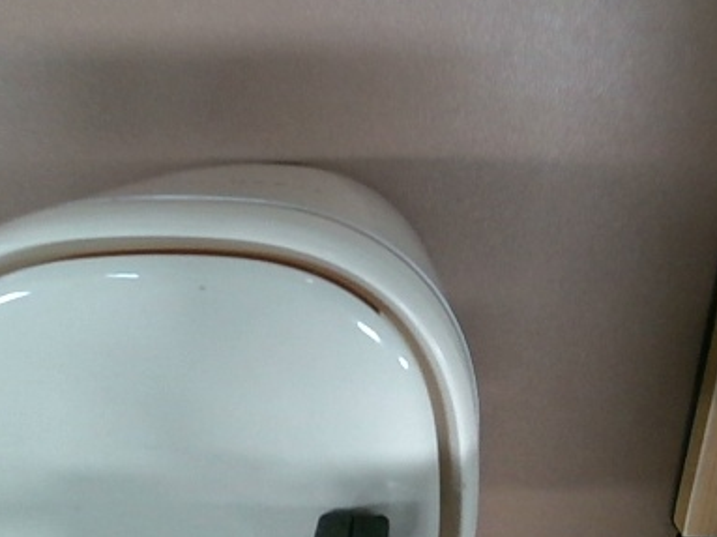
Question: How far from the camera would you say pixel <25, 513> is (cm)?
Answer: 16.1cm.

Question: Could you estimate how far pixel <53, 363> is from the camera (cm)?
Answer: 15.1cm.

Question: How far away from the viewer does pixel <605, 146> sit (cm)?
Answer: 26.6cm.

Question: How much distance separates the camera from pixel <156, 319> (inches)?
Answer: 5.7in.

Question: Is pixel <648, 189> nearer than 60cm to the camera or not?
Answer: Yes.

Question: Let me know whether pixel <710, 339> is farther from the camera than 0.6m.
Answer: No.

